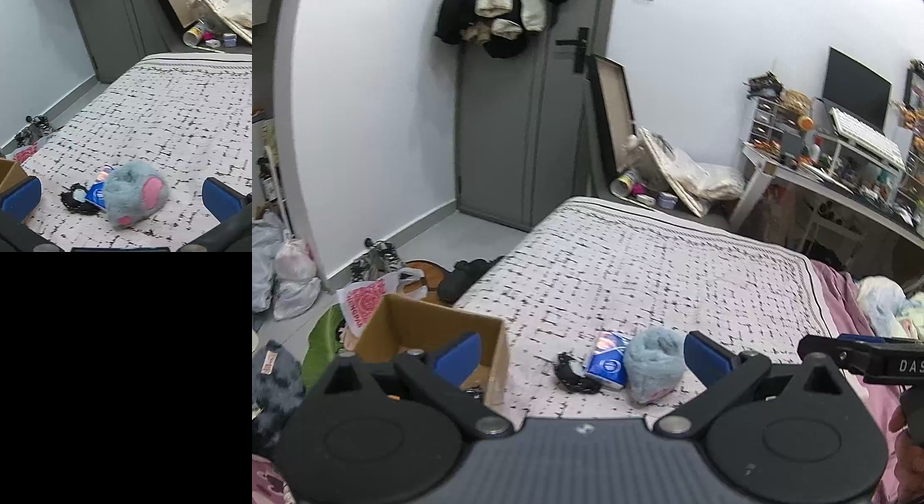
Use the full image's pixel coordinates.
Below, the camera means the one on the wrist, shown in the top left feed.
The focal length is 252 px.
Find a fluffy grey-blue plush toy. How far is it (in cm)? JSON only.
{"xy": [135, 192], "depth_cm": 32.4}
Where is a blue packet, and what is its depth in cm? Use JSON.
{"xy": [96, 194], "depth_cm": 39.8}
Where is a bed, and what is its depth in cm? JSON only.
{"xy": [231, 112], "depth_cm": 48.3}
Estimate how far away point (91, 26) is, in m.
1.675
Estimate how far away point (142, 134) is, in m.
0.509
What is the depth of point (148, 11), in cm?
134.1
